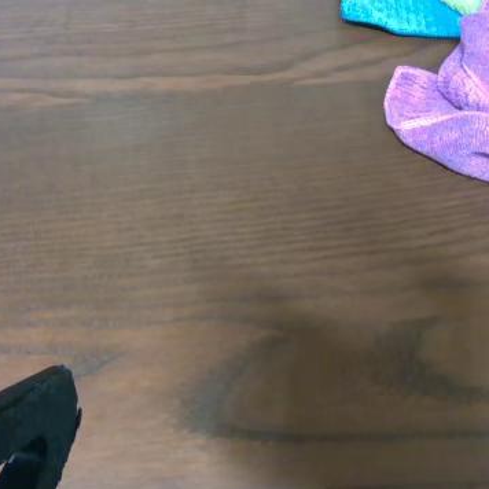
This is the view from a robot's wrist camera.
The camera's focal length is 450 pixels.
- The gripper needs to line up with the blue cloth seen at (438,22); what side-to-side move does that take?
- Right by 4.5 in.
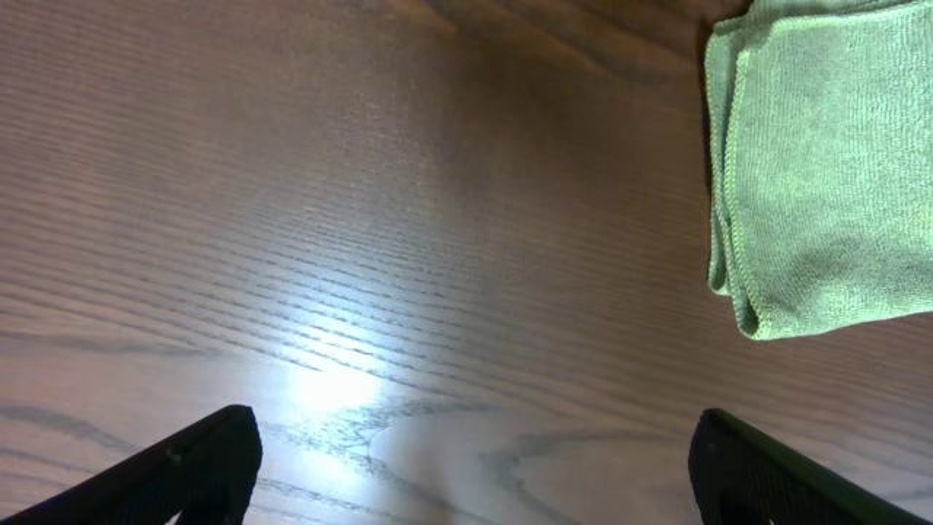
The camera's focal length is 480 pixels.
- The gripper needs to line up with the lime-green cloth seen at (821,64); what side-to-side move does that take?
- Right by 6.7 in.
